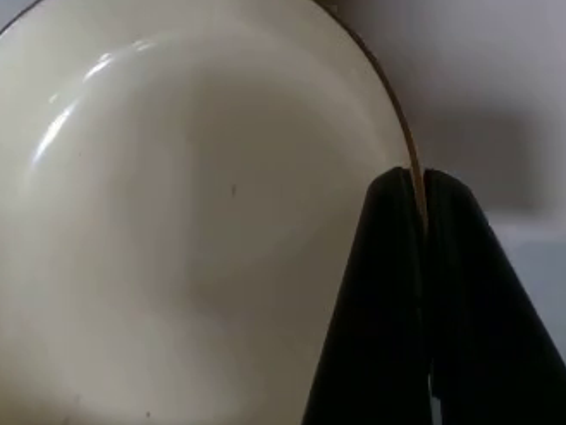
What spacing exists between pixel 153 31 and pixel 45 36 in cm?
2.9

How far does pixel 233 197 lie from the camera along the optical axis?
0.526ft

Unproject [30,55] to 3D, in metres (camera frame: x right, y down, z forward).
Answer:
(-0.070, -0.044, 0.168)

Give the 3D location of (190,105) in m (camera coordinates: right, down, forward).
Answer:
(-0.025, -0.030, 0.164)

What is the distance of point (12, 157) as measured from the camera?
0.589 ft

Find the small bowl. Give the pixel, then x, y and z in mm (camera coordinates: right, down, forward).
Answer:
[155,222], at (-36, 3, 169)

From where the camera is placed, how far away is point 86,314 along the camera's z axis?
175mm

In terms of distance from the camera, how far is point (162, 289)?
6.63 inches

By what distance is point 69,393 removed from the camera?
17.2 cm

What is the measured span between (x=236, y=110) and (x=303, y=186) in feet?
0.095

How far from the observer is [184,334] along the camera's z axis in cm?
16.5

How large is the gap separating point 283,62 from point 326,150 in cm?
2.6

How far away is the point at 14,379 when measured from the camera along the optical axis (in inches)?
6.84

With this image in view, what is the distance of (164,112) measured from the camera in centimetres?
16.7

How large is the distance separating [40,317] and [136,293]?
3.1 centimetres
